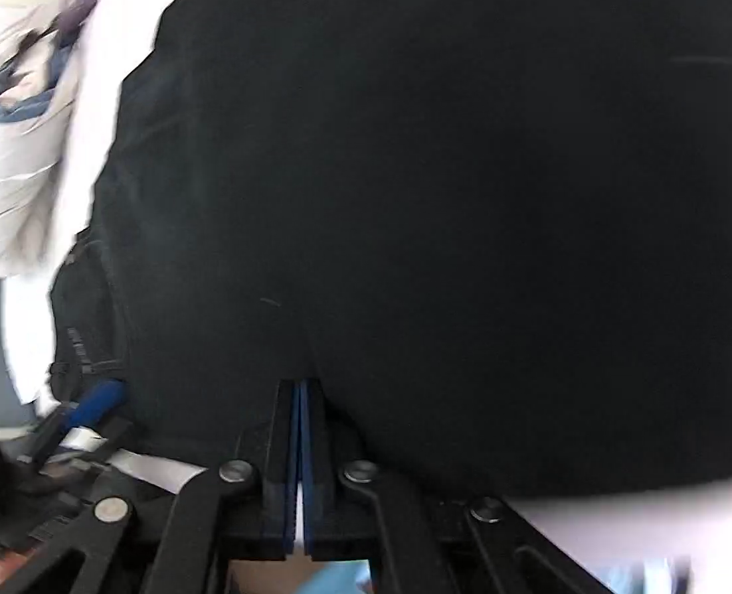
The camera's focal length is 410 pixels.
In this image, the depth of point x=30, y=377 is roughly 83.7cm.
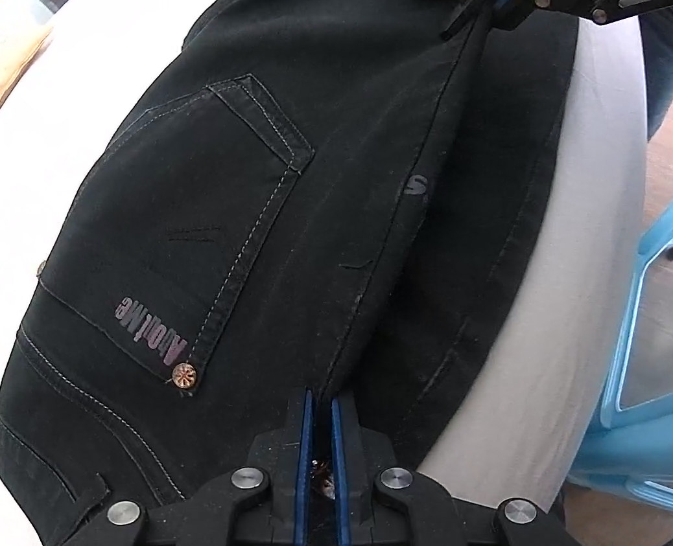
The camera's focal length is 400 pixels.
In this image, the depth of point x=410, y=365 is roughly 14.0cm.
